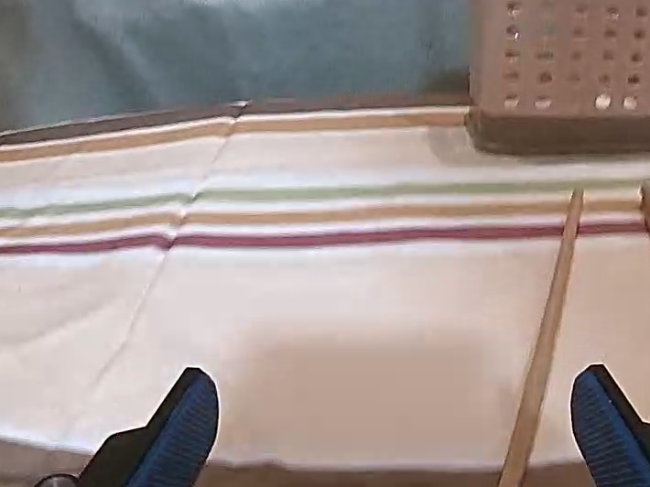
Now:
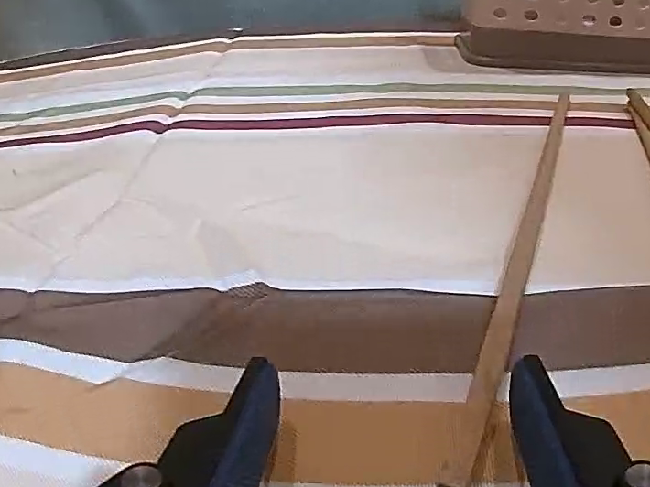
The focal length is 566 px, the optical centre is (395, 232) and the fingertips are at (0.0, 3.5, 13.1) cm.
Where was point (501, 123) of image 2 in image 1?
[510, 236]
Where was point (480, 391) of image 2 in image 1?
out of view
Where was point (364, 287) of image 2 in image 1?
[372, 466]
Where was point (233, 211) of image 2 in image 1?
[241, 361]
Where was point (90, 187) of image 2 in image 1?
[98, 321]
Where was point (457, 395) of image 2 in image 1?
out of view
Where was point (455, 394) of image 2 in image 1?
out of view
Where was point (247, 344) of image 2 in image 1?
out of view
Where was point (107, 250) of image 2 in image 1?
[120, 404]
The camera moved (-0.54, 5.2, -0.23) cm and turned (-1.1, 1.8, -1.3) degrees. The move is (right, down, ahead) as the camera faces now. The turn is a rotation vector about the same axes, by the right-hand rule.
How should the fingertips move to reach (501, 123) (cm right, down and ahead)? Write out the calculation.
Same point in image 1: (510, 236)
Lens distortion: small
Corrected for the turn = (510, 236) rotated by (1.1, -1.8, 1.3) degrees = (492, 228)
Disparity in y = 228 - 123 = 105 px
Pixels from centre = 228 - 232 = -4 px
Depth = (focal length · move down - pixels from centre · move ahead) / disparity = (566 · 5.2 - (-4) · (-0.23)) / 105 = (2943.2 - 0.92) / 105 = 2942.28 / 105 = 28.0 cm
Right of the camera = (x - centre x) · depth / focal length = (501 - 395) · 28.0 / 566 = 5.2 cm
Down from the camera = (y - centre y) · depth / focal length = (123 - 232) · 28.0 / 566 = -5.4 cm
Offset = (right, down, depth) - fingertips = (5.2, -5.4, 28.0) - (0.0, 3.5, 13.1) = (5.2, -8.9, 14.9) cm
Between the fingers? no
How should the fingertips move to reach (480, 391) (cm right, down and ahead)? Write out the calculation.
Same point in image 1: out of view, so can't triangulate
Depth by eye ≈ 14.0 cm
Right of the camera ≈ 2.2 cm
Down from the camera ≈ 4.1 cm
Offset = (right, down, depth) - fingertips = (2.2, 4.1, 14.0) - (0.0, 3.5, 13.1) = (2.2, 0.6, 0.9) cm
Between the fingers? maybe
